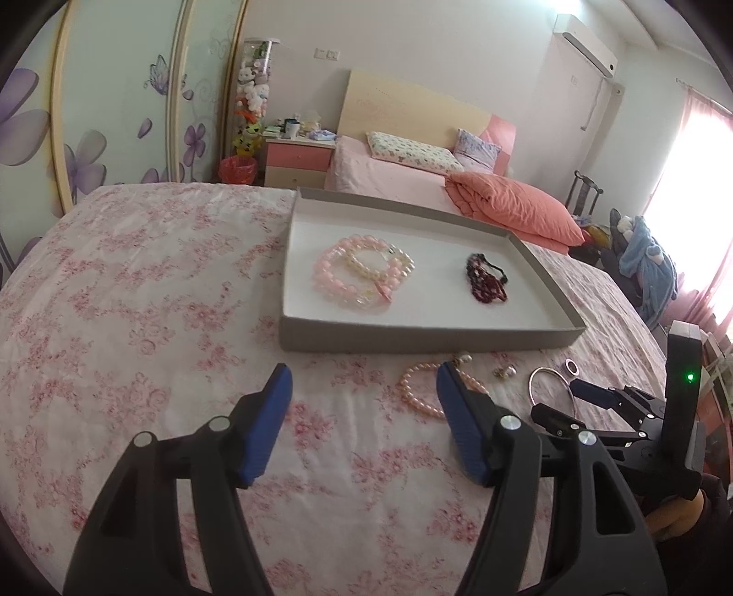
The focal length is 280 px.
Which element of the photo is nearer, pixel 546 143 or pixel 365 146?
pixel 365 146

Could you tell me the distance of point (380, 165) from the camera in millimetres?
1516

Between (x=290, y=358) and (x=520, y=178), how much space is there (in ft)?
9.535

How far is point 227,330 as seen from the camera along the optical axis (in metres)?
0.189

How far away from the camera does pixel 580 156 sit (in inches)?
82.59

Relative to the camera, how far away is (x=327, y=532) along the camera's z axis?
111 mm

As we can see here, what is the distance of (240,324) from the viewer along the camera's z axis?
0.196 meters

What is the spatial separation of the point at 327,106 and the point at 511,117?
1585mm

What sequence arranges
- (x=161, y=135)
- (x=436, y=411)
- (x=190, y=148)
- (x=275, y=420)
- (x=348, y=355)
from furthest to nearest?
(x=190, y=148)
(x=161, y=135)
(x=348, y=355)
(x=436, y=411)
(x=275, y=420)

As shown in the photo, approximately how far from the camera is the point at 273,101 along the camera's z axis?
1.626 meters

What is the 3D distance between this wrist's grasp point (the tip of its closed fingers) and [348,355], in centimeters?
7.2

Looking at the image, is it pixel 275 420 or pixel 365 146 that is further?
pixel 365 146

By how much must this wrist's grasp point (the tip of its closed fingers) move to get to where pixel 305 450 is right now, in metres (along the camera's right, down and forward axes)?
(-0.034, 0.053, 0.013)

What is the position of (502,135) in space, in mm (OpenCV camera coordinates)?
(1182, -1407, 1911)

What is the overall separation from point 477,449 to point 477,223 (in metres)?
0.369

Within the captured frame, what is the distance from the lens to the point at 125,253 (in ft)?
0.691

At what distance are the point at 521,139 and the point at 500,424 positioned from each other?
2.836 metres

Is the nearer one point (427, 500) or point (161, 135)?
point (427, 500)

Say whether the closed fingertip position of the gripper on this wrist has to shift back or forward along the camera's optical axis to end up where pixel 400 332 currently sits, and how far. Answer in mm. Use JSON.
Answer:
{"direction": "forward", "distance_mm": 58}

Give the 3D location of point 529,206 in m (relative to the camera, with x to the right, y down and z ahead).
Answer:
(0.781, -0.440, 1.121)

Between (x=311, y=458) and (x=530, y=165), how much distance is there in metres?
2.993

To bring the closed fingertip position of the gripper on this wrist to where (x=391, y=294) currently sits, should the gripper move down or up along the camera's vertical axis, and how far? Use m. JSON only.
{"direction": "up", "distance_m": 0.040}

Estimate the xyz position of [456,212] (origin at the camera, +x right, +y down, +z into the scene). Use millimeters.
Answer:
(458, -430, 1309)

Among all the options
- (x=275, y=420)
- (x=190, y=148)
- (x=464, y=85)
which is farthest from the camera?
(x=464, y=85)

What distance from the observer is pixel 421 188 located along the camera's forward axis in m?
1.407

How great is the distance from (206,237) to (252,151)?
1.836 meters

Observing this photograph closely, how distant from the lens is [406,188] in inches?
53.36
